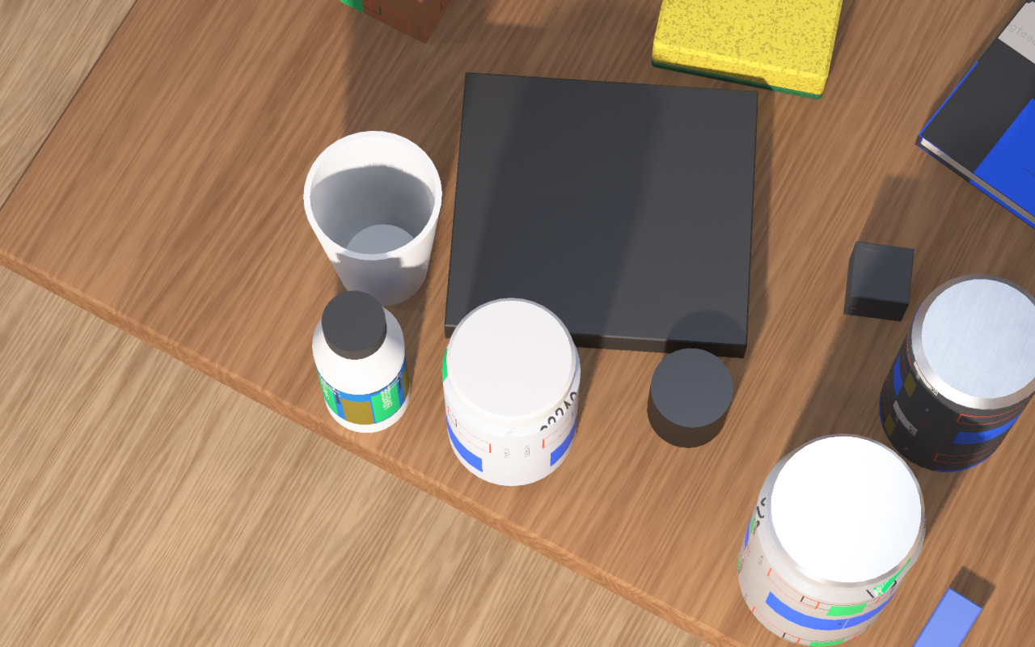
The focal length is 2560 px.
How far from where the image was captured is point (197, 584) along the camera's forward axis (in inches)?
76.39

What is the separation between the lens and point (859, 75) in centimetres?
135.7

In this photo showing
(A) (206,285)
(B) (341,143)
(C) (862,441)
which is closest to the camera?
(C) (862,441)

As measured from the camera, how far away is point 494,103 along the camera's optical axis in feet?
4.358

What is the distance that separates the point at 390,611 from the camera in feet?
6.344

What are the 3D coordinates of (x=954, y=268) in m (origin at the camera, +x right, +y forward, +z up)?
(0.226, 1.323, 0.029)

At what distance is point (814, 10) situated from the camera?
4.387ft

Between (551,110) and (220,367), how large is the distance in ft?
0.710

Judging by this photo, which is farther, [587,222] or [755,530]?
[587,222]

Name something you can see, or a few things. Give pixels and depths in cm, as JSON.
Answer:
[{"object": "jar", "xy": [830, 539], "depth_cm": 114.5}, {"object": "cup", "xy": [375, 213], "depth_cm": 131.4}]

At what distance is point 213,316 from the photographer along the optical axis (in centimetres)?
131.5

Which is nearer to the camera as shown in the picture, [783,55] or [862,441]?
[862,441]

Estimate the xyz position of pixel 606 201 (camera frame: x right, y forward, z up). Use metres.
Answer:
(0.045, 1.311, 0.062)

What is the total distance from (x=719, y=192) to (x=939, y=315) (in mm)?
169

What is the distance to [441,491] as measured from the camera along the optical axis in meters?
1.293

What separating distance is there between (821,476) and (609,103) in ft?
0.882

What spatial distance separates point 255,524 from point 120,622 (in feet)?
0.409

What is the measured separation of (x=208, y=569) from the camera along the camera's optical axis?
194.4cm
